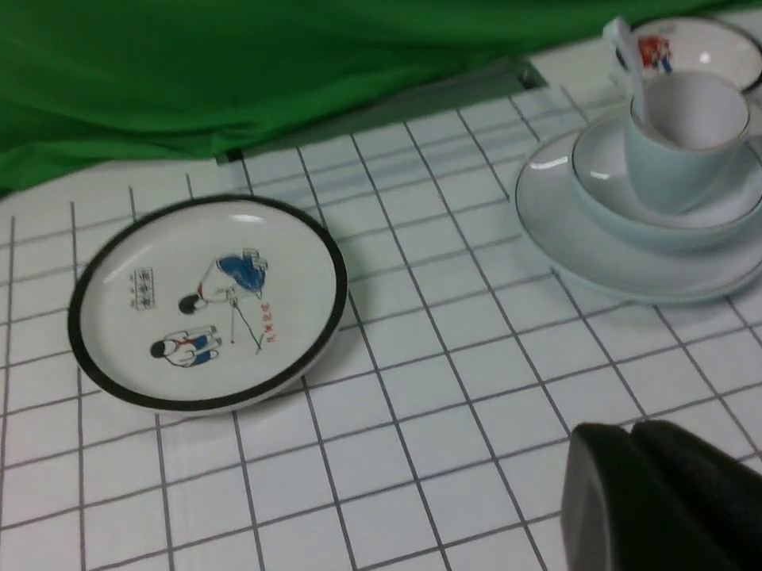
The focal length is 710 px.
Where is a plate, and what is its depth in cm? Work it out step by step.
Position in the image: (210, 296)
Endpoints: (74, 350), (342, 261)
Span in the image = sqrt((342 - 74)**2 + (350 - 261)**2) = 282 px
Physical span ~ 18.8 cm
Distance from the camera = focal length * physical span / span in the image = 710 * 18.8 / 282 = 47.3 cm
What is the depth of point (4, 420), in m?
0.46
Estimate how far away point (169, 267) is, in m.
0.53
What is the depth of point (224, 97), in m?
0.62
